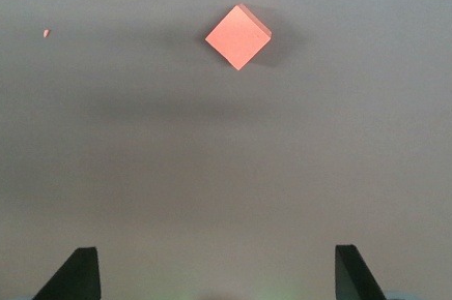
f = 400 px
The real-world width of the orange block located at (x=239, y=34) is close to 2.4 inches.
